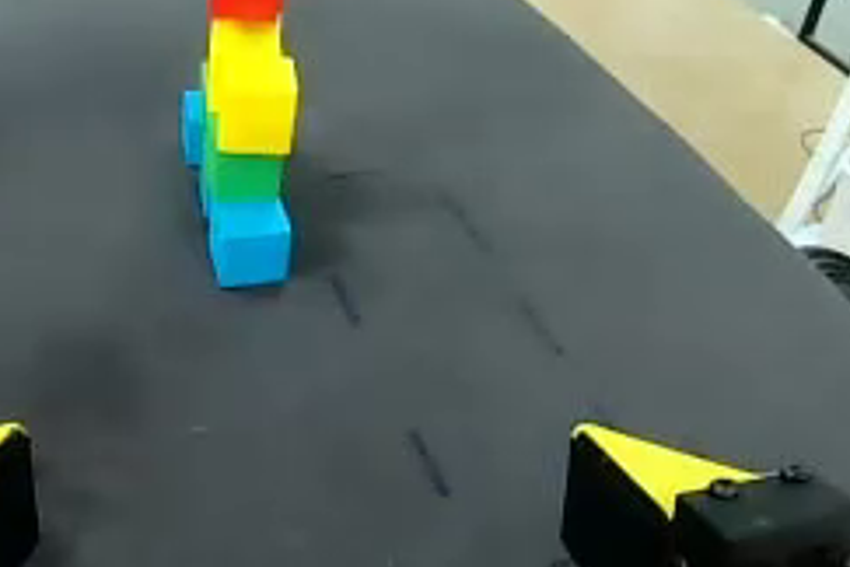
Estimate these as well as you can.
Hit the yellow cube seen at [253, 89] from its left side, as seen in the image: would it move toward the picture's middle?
Yes.
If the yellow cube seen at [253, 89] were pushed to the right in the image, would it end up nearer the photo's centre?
Yes.
